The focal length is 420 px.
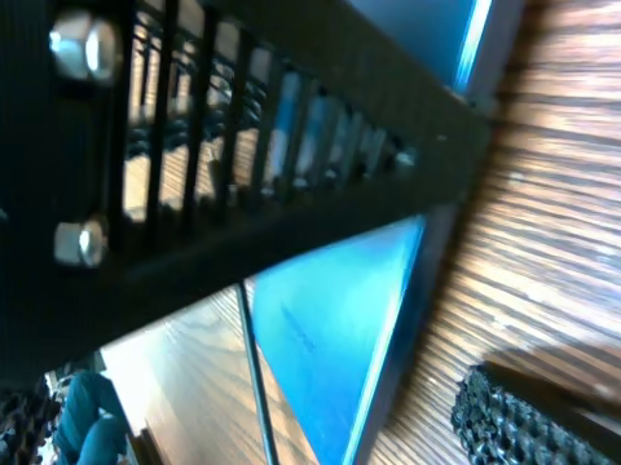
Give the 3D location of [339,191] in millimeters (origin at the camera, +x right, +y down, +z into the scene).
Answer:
(4, -6, 61)

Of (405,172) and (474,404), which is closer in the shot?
(405,172)

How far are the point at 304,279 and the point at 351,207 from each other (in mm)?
89

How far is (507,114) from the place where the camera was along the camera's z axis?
8.9 centimetres

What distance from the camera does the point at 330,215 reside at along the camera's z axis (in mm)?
62

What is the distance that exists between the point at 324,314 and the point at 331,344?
10mm

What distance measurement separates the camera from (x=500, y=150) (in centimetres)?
9.2

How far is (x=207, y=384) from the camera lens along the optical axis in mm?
239

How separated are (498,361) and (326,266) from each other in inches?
2.28

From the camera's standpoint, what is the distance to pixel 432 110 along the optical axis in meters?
0.066

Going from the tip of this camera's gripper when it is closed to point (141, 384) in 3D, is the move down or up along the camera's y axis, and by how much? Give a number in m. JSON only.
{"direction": "down", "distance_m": 0.106}

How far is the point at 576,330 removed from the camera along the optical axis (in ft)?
0.279

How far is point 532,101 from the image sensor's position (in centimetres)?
8.5

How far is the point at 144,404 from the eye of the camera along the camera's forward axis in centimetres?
37.7

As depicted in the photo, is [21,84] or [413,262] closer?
[21,84]

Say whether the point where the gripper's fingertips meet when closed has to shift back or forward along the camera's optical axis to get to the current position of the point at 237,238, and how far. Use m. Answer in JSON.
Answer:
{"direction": "back", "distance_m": 0.040}

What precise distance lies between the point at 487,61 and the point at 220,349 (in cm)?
18.1

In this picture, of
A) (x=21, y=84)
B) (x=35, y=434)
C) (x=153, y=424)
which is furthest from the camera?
(x=153, y=424)

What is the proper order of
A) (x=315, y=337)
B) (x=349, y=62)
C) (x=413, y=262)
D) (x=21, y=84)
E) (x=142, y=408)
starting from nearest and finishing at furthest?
1. (x=21, y=84)
2. (x=349, y=62)
3. (x=413, y=262)
4. (x=315, y=337)
5. (x=142, y=408)

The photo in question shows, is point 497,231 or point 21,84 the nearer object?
point 21,84

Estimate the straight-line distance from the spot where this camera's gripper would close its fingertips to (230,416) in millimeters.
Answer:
144

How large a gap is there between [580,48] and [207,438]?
0.851ft

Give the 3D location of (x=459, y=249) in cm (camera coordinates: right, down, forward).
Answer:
(3.4, 0.4, 10.2)

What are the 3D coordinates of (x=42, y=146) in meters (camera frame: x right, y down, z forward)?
(-0.024, -0.008, 0.036)

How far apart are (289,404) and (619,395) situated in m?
0.118

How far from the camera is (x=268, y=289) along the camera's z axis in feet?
0.562

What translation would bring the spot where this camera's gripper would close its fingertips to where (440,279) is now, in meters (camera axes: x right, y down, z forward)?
(0.042, -0.023, 0.013)
